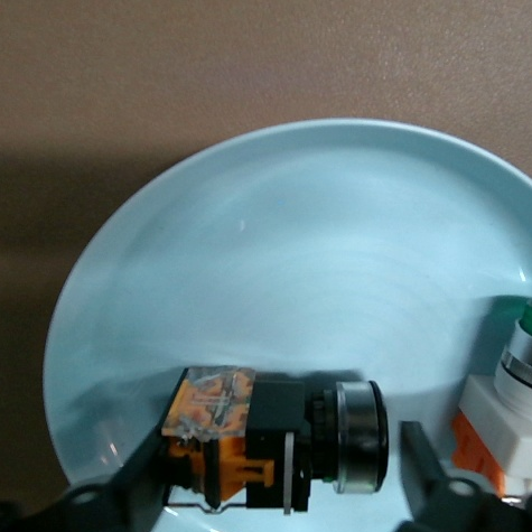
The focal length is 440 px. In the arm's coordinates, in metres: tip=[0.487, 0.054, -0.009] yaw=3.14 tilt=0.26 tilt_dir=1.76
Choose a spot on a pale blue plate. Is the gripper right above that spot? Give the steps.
Pale blue plate: at (366, 249)
Spot straight below the gripper: (290, 437)
Gap right in the picture ≈ 0.028 m
Gap up in the picture ≈ 0.074 m
Picture right, in the arm's axes = (cos(yaw), sin(yaw)) = (cos(3.14), sin(3.14)) = (-1.000, 0.002)
Picture up, in the arm's axes = (-sin(yaw), cos(yaw)) = (-0.002, -1.000)
Move = gap right · picture right + gap up · picture up = 0.028 · (-1.000, 0.002) + 0.074 · (-0.002, -1.000) = (-0.028, -0.074) m
Goal = tip + move = (0.487, 0.054) + (-0.028, -0.074) = (0.459, -0.020) m
Length of the move = √((-0.028)² + (-0.074)²) = 0.079 m
Lined up (within 0.02 m)? 0.079 ≥ 0.02, so no
